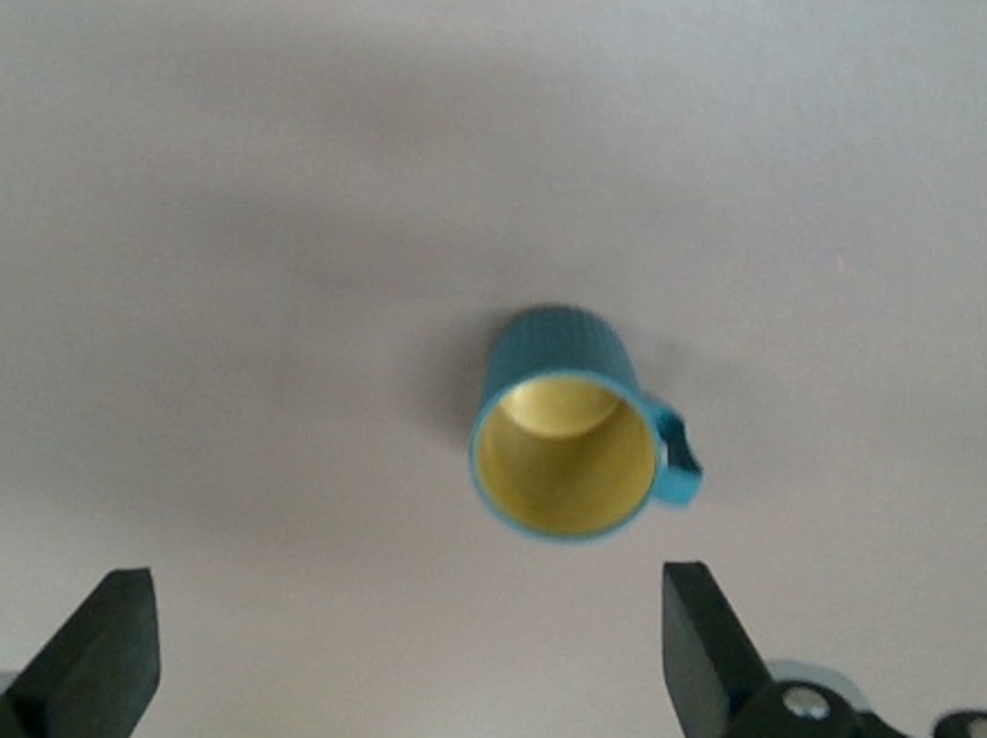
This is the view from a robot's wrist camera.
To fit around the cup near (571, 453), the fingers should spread eight centimetres.
